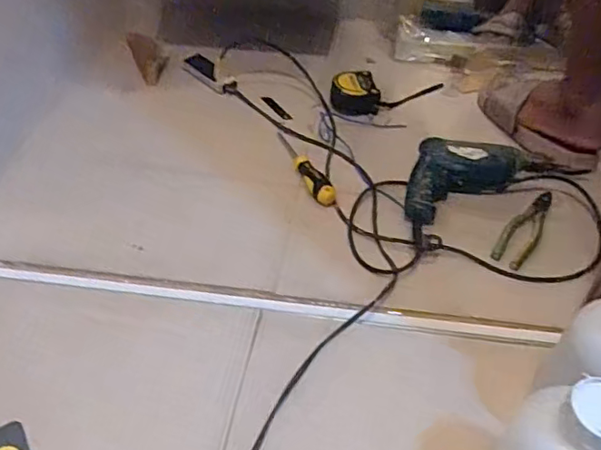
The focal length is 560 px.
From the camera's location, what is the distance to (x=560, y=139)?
3.301 ft

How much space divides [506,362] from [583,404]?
0.716 ft

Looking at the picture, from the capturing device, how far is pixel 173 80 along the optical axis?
3.755 feet

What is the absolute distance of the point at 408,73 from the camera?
118.8 centimetres

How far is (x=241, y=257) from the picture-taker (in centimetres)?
82.6

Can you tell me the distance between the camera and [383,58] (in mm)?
1218

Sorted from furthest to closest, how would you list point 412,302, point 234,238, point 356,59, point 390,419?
point 356,59 > point 234,238 > point 412,302 > point 390,419

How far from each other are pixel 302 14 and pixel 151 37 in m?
0.335

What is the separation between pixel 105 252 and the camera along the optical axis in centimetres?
82.9

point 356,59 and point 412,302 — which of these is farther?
point 356,59

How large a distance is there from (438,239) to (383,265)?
86 mm

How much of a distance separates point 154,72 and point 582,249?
858 millimetres

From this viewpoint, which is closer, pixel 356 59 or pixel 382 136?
pixel 382 136

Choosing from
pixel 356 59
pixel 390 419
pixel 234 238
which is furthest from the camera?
pixel 356 59

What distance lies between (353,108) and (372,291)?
0.424 metres

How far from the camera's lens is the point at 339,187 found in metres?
0.923

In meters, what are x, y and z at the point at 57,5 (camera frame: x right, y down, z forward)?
(-0.421, -0.380, 0.978)

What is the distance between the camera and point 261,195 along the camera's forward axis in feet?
2.955

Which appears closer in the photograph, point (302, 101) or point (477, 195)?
point (477, 195)

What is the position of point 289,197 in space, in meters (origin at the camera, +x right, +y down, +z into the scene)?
(-0.018, -0.044, 0.896)

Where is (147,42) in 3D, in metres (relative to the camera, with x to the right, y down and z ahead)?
(-0.305, -0.364, 1.124)

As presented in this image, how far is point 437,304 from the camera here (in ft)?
2.474

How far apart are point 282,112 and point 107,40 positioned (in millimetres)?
359
